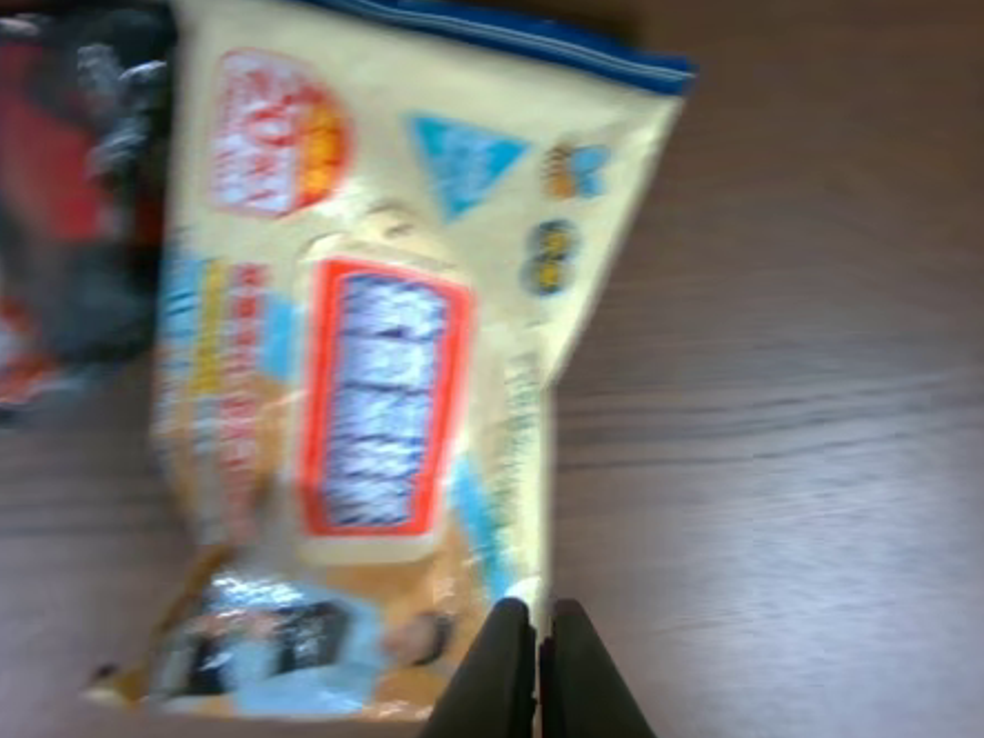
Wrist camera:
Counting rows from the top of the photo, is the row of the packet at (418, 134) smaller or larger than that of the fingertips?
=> smaller
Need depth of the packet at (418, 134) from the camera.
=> roughly 0.191 m
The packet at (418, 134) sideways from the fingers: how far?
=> left 0.031 m
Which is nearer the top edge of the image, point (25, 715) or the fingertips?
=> the fingertips
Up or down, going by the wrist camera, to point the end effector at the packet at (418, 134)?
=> up
